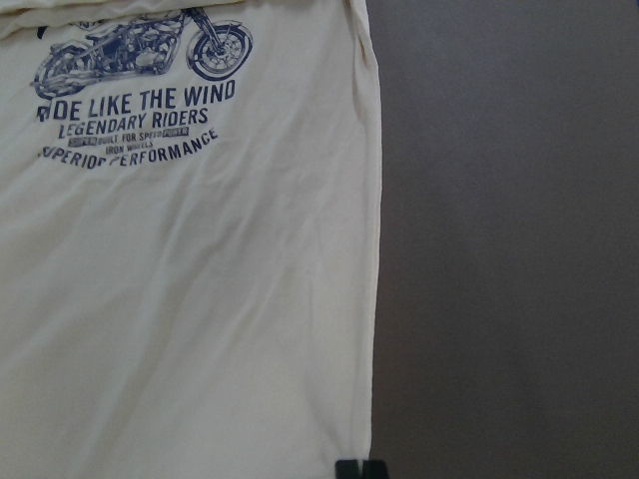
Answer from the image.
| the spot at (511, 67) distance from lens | 329 millimeters |
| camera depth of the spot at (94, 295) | 309 millimeters |
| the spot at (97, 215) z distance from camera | 327 millimeters |
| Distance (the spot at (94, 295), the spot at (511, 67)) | 330 millimeters |
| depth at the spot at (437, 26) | 346 millimeters |
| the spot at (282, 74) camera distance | 352 millimeters |
